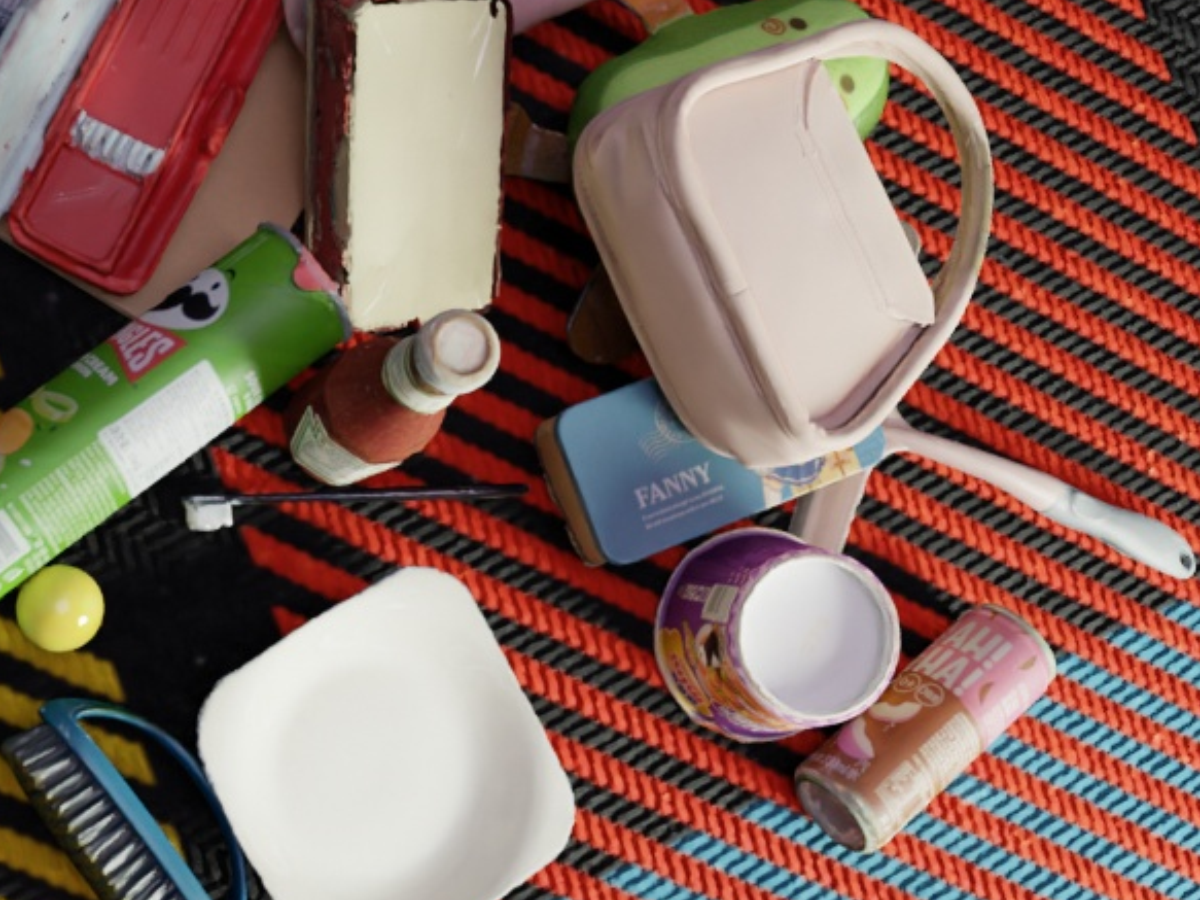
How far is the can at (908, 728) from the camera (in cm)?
99.2
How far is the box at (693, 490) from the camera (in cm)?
97.6
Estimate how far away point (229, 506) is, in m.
0.938
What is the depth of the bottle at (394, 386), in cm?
85.9
